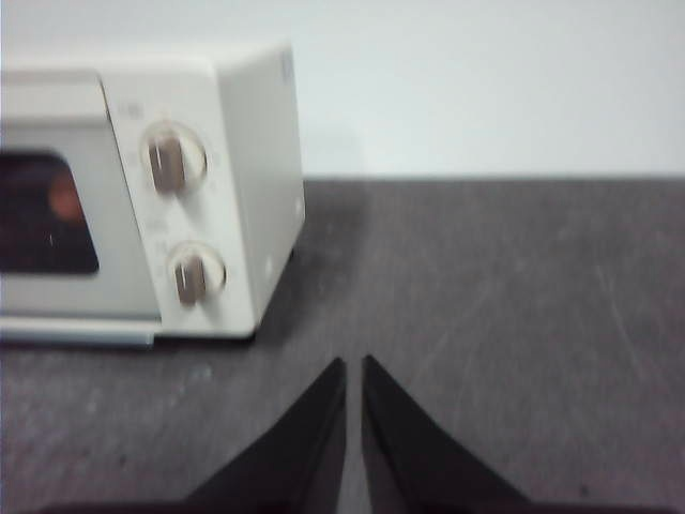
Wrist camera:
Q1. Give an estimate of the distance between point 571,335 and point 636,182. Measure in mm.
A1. About 413 millimetres apart.

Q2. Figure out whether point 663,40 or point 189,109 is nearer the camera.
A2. Point 189,109 is nearer.

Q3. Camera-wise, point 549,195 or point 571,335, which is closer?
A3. Pretty sure it's point 571,335.

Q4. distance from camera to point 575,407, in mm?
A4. The depth is 297 millimetres.

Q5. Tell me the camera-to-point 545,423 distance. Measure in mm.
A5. 286 millimetres from the camera.

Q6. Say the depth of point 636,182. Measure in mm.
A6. 666 millimetres, roughly.

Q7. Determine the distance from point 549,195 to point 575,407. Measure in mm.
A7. Somewhere around 388 millimetres.

